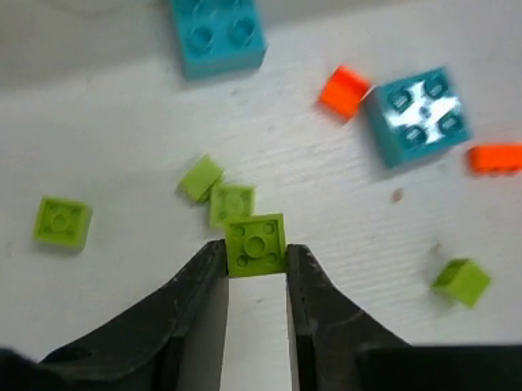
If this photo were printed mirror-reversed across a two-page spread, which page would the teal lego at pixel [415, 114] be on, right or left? left
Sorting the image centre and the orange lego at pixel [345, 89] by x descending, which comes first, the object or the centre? the object
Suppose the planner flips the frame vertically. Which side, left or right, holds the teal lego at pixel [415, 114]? right
